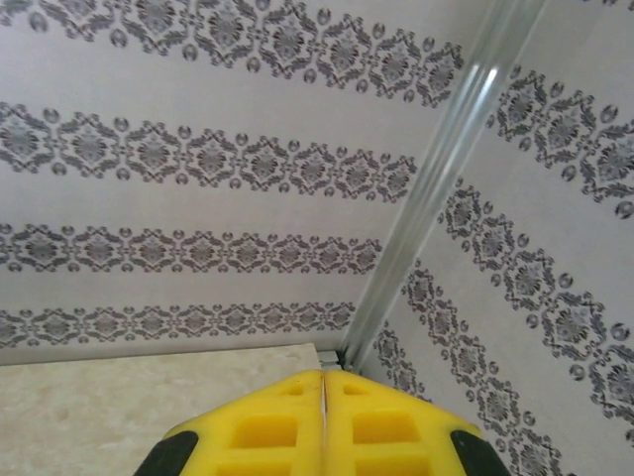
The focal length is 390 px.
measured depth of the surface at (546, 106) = 37.2 cm
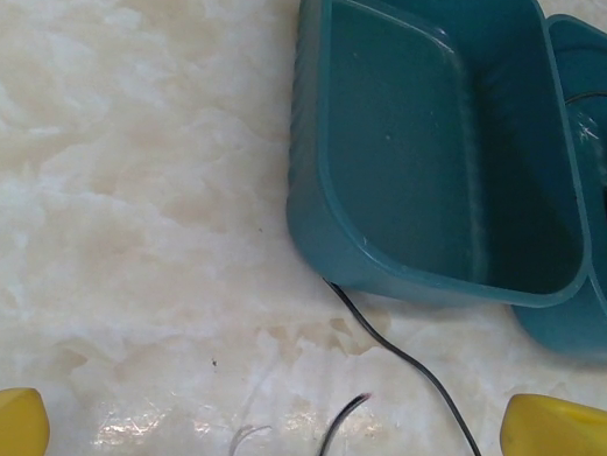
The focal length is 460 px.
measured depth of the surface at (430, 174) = 31.3 cm
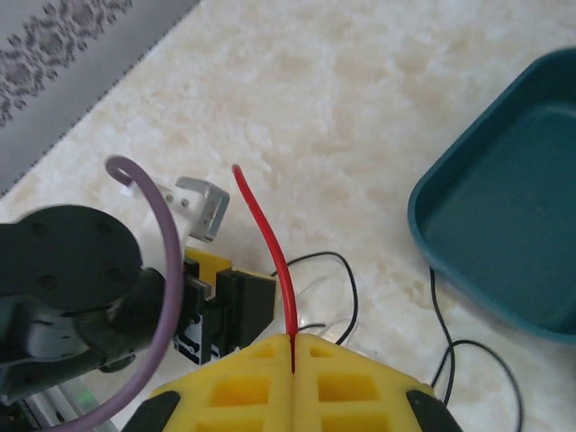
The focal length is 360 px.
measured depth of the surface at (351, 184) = 37.6 cm
